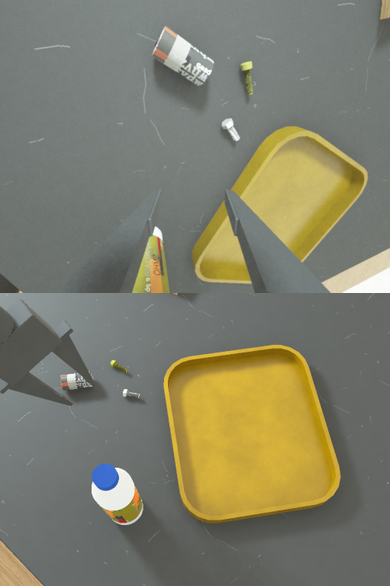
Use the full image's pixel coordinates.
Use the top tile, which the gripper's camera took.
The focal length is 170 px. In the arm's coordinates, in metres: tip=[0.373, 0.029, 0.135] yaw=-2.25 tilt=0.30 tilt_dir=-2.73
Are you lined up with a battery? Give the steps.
Battery: pixel (182, 57)
Where the gripper would land: (168, 138)
Offset right in the image ≈ 0.012 m
Offset up in the image ≈ 0.080 m
Image right, in the arm's axes = (cos(yaw), sin(yaw)) = (cos(-2.25), sin(-2.25)) = (-0.628, -0.778)
Image up, in the arm's axes = (-sin(yaw), cos(yaw)) = (0.778, -0.628)
Move = offset right × image right + offset up × image up = 0.012 × (-0.628, -0.778) + 0.080 × (0.778, -0.628) = (0.055, -0.060) m
New position = tip + move = (0.373, 0.029) + (0.055, -0.060) = (0.428, -0.031) m
Distance to move = √(0.055² + (-0.060)²) = 0.081 m
Lined up (within 0.02 m)? 0.081 ≥ 0.02, so no
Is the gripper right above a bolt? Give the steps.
Bolt: pixel (230, 129)
Where the gripper would land: (168, 138)
Offset right in the image ≈ 0.072 m
Offset up in the image ≈ 0.008 m
Image right, in the arm's axes = (cos(yaw), sin(yaw)) = (cos(-2.25), sin(-2.25)) = (-0.628, -0.778)
Image up, in the arm's axes = (-sin(yaw), cos(yaw)) = (0.778, -0.628)
Move = offset right × image right + offset up × image up = 0.072 × (-0.628, -0.778) + 0.008 × (0.778, -0.628) = (-0.039, -0.061) m
New position = tip + move = (0.373, 0.029) + (-0.039, -0.061) = (0.334, -0.032) m
Distance to move = √((-0.039)² + (-0.061)²) = 0.072 m
Lined up (within 0.02 m)? 0.072 ≥ 0.02, so no
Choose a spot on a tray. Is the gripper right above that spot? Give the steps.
Tray: pixel (283, 201)
Where the gripper would land: (168, 138)
Offset right in the image ≈ 0.187 m
Offset up in the image ≈ -0.131 m
Image right, in the arm's axes = (cos(yaw), sin(yaw)) = (cos(-2.25), sin(-2.25)) = (-0.628, -0.778)
Image up, in the arm's axes = (-sin(yaw), cos(yaw)) = (0.778, -0.628)
Move = offset right × image right + offset up × image up = 0.187 × (-0.628, -0.778) + (-0.131) × (0.778, -0.628) = (-0.219, -0.063) m
New position = tip + move = (0.373, 0.029) + (-0.219, -0.063) = (0.154, -0.034) m
Distance to move = √((-0.219)² + (-0.063)²) = 0.228 m
Lined up (within 0.02 m)? 0.228 ≥ 0.02, so no
